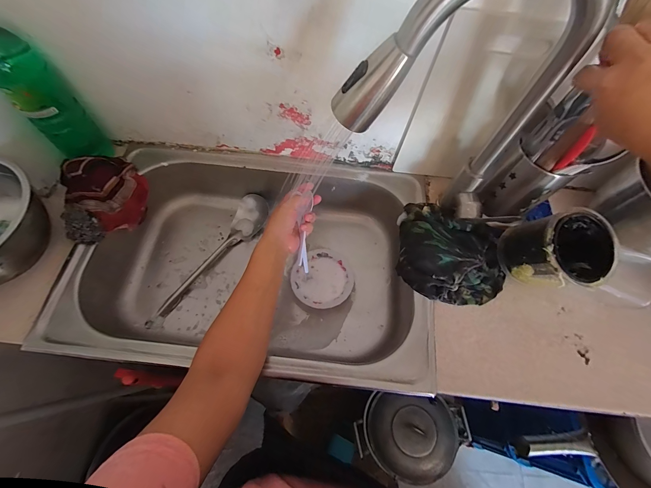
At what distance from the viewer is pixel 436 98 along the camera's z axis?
44.7cm

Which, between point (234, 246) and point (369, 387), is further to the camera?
point (234, 246)

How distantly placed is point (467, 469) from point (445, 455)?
0.953 feet

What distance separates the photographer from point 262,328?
1.365 feet

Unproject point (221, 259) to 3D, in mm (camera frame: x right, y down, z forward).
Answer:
(-228, 35, 639)

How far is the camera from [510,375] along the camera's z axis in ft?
1.441

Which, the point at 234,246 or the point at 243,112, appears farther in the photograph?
the point at 234,246

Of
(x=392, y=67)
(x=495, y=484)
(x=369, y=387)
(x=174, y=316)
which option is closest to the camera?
(x=392, y=67)

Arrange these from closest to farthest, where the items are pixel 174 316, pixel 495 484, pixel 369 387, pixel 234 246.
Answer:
1. pixel 369 387
2. pixel 174 316
3. pixel 234 246
4. pixel 495 484

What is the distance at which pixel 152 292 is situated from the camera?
23.54 inches

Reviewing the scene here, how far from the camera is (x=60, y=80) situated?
19.32 inches

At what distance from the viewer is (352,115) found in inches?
12.70

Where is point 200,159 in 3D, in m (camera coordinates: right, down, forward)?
(-0.259, -0.177, 0.608)

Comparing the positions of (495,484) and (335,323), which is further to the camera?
(495,484)

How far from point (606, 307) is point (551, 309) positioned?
9.3 centimetres

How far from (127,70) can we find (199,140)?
0.146 meters

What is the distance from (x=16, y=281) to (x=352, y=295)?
62.7cm

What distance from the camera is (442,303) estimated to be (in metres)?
0.479

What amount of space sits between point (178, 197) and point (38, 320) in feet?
1.035

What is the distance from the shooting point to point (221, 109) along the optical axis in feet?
1.671

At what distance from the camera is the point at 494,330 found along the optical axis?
1.540 ft

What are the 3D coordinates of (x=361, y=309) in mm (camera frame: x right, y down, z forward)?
(73, 133, 593)

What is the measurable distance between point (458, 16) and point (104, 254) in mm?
657
